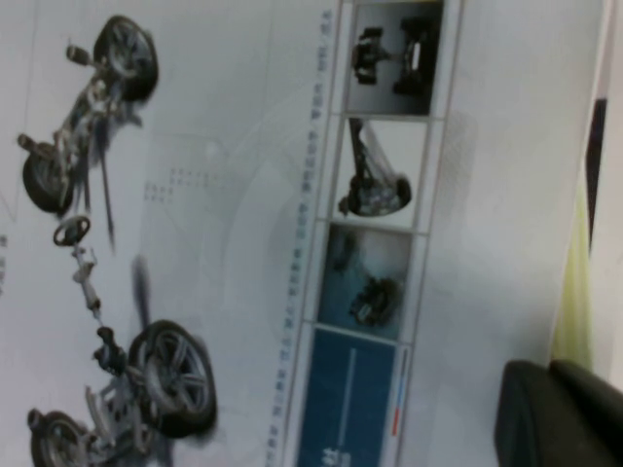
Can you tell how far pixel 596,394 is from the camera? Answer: Along the camera's viewing axis, pixel 596,394 is 9.9 cm out.
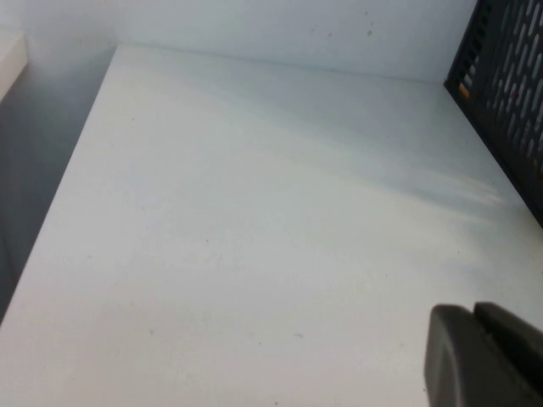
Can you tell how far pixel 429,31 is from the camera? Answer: Along the camera's viewing axis, pixel 429,31 is 56.7 cm out.
